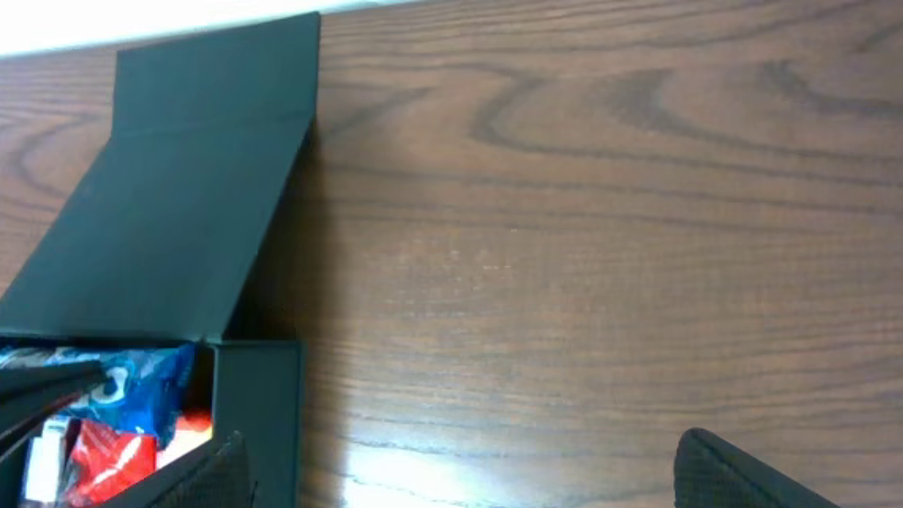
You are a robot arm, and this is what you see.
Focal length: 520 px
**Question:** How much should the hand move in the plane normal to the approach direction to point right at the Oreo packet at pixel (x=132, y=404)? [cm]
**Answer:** It's 17.5 cm left and 10.3 cm down.

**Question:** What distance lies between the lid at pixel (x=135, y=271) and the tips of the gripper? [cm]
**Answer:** About 31.8 cm.

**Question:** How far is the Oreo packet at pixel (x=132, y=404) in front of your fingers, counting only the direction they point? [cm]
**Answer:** 14.9 cm ahead.

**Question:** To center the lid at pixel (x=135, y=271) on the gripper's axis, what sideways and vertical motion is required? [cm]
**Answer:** Move the gripper 21.0 cm left and 6.0 cm down.

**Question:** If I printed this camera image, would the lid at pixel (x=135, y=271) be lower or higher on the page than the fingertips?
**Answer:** The lid at pixel (x=135, y=271) is higher in the camera image.

